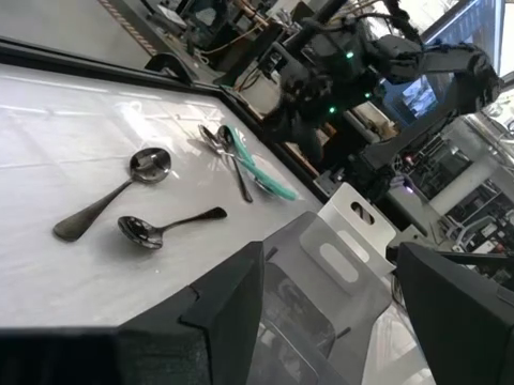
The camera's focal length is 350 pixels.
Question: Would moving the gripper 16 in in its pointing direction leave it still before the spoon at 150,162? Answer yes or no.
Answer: No

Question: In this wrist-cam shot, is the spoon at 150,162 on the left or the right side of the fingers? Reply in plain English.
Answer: In this image, the spoon at 150,162 sits on the gripper's left.

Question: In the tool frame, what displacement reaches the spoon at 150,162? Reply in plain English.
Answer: The fingertips will meet the spoon at 150,162 after a gripper-frame move of 6.8 in to the left, 1.4 in down and 10.3 in forward.

